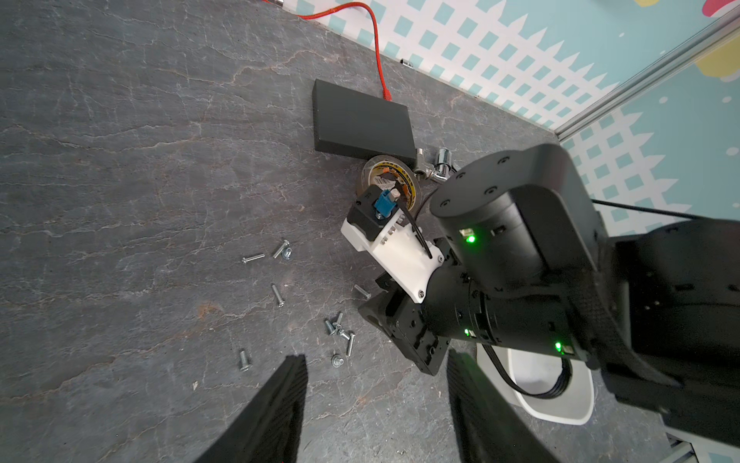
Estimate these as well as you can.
Q: How far left or right should I steer the arm to line up with the screw located at (x=243, y=354) (centimetres)?
A: left: 12.2 cm
Q: In the direction the gripper is pointing, how far off is the screw located at (x=243, y=354) (centimetres)?
A: 10.2 cm
